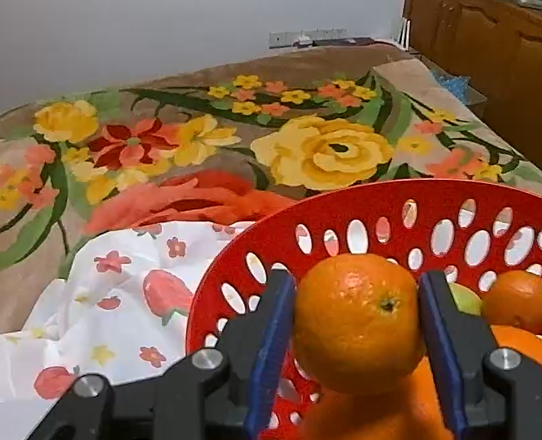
Prompt: Estimate the camera's range to pixel column 272, row 164. I need it in inches. Roughly is fine.
Response: approximately 36 in

Prompt: Say the depth of the red perforated basket at column 403, row 210. I need it in inches. Roughly is fine.
Response: approximately 11 in

Prompt: farther from camera: pixel column 268, row 19 than pixel column 20, row 121?
Response: yes

Prompt: distance from camera to pixel column 362, row 73 in inches? Roughly is fine.
Response: approximately 48 in

Prompt: Not the pixel distance, the real one: how far is the red perforated basket at column 403, row 210 from pixel column 268, row 19 in inches? Roughly is fine.
Response: approximately 74 in

Prompt: Nearer to camera: pixel column 266, row 379, or pixel column 319, row 302?
Response: pixel column 266, row 379

